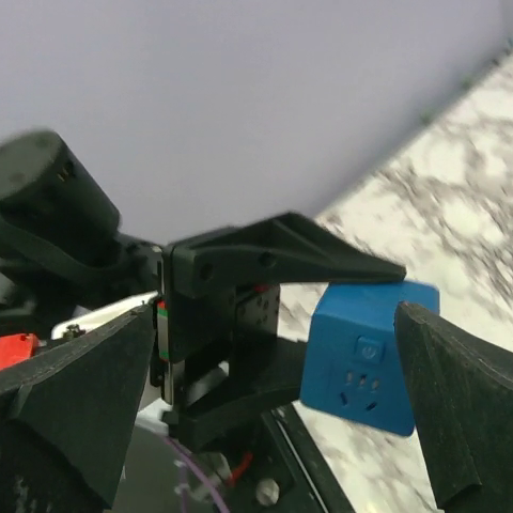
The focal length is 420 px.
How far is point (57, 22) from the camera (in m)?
0.480
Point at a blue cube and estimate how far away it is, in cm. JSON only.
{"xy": [352, 382], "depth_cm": 20.0}
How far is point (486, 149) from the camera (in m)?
0.644
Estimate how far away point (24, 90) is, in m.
0.500
